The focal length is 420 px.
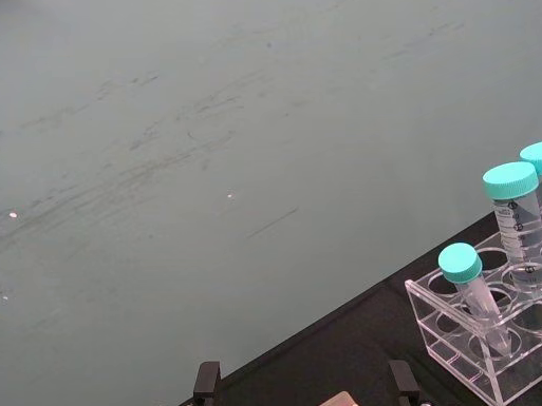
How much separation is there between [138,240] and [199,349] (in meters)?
0.241

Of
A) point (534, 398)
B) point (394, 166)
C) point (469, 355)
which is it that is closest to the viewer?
point (534, 398)

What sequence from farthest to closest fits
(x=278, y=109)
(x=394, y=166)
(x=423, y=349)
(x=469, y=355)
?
(x=394, y=166)
(x=278, y=109)
(x=423, y=349)
(x=469, y=355)

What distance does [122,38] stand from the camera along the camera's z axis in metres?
0.647

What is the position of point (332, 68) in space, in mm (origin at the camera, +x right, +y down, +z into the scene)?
(111, -245, 760)

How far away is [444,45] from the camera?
0.822 metres

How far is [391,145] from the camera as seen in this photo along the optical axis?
0.833 metres

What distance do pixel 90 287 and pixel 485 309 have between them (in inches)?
23.71

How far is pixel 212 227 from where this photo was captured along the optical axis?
0.745 m

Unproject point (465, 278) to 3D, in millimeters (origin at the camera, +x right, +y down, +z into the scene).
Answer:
(151, 59, 317)

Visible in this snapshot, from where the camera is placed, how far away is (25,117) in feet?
2.059

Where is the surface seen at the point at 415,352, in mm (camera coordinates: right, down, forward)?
(143, 148, 403)

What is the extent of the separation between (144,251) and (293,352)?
14.20 inches

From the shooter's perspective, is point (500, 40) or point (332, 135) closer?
point (332, 135)

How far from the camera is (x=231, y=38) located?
0.696m

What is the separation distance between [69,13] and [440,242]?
0.831 metres

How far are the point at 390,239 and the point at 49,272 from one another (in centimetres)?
64.8

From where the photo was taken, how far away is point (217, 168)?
0.729 m

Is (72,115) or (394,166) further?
(394,166)

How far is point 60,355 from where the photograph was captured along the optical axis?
698 mm

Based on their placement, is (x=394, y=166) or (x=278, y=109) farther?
(x=394, y=166)

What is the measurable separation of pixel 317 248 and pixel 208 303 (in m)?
0.235

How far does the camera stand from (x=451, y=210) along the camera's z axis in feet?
3.024
